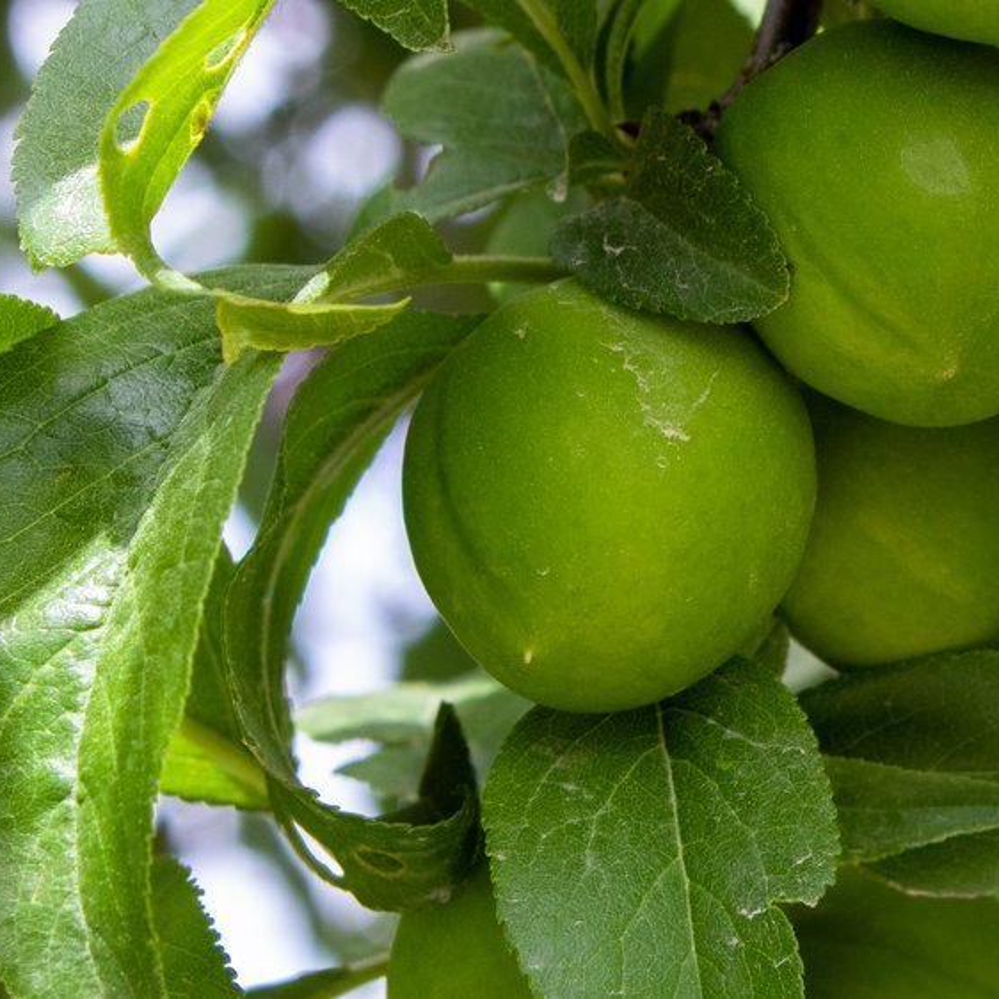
Camera-wise, the green leaf seen at (274, 596) or the spot at pixel (135, 626), which is closer?
A) the spot at pixel (135, 626) B) the green leaf seen at (274, 596)
A

Camera-wise, the green plum seen at (607, 496) or the spot at pixel (532, 134), which is closer?
A) the green plum seen at (607, 496) B) the spot at pixel (532, 134)
A

If I drew a straight line from the green plum seen at (607, 496) to the green leaf seen at (274, 596), how long would it be, in metres? A rough figure will do.
0.04 meters

How far from the spot at pixel (532, 134) is the spot at pixel (727, 784)?
A) 0.04 meters B) 0.02 meters C) 0.07 meters D) 0.03 meters
C

Depth estimate for the spot at pixel (727, 784), please.
A) 0.50 meters B) 0.73 meters C) 0.34 meters D) 0.23 meters
D

Distance of the spot at pixel (688, 182) from the lens?
A) 0.24 meters B) 0.08 meters C) 0.14 meters D) 0.05 meters
A

